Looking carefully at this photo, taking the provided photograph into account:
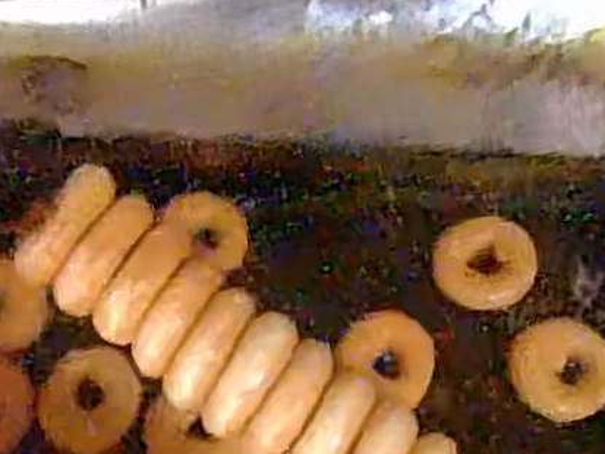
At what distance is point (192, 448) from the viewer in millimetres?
828

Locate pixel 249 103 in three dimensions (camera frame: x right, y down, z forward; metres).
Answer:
(-0.048, -0.110, 0.893)

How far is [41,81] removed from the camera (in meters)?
0.88

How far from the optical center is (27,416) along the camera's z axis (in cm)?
87.4

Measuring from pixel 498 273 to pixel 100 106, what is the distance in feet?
1.28

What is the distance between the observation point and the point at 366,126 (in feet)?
2.90

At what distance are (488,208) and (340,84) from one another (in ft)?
0.57

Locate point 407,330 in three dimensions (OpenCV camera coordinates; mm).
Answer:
(94, 92, 875)

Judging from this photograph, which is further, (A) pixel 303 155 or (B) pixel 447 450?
(A) pixel 303 155

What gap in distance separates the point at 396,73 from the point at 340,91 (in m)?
0.05

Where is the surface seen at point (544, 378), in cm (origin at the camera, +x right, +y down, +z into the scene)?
(21.2, 13.4, 86.8)

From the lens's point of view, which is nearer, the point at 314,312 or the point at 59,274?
the point at 59,274

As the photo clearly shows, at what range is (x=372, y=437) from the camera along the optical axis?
658mm

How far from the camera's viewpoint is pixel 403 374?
33.79 inches

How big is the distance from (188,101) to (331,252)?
0.19m

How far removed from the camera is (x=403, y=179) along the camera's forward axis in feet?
2.94

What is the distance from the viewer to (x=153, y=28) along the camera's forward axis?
0.87 meters

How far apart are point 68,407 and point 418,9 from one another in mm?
449

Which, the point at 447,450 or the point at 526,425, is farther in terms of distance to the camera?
the point at 526,425

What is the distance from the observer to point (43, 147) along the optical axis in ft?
2.94

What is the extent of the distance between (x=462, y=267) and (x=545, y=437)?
0.17 meters
